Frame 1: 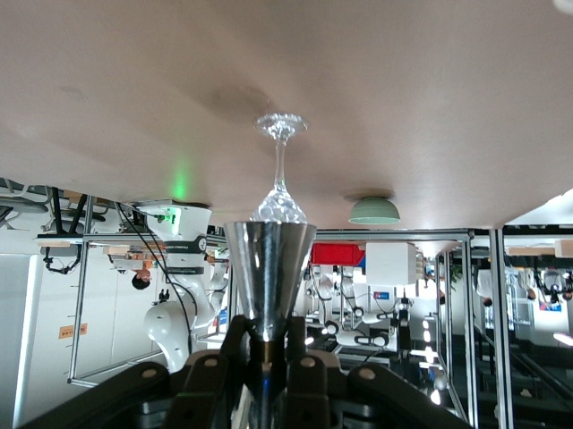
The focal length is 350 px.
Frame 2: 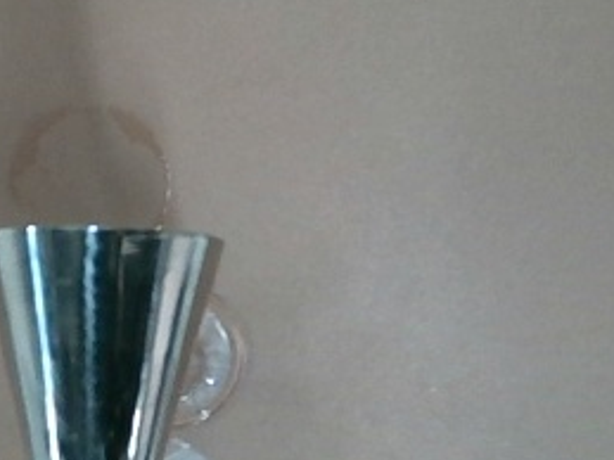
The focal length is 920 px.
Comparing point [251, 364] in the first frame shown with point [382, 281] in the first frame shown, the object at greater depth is point [382, 281] in the first frame shown.
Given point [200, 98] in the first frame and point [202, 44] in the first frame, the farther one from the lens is point [200, 98] in the first frame.
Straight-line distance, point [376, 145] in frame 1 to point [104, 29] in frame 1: three hundred sixty-nine millimetres.
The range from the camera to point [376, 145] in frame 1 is five hundred thirteen millimetres.
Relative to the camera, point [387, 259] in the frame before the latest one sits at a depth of two thousand two hundred seventy-six millimetres.
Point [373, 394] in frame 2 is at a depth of three hundred ninety millimetres.
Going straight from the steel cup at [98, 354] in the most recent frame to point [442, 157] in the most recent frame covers two hundred forty-three millimetres.
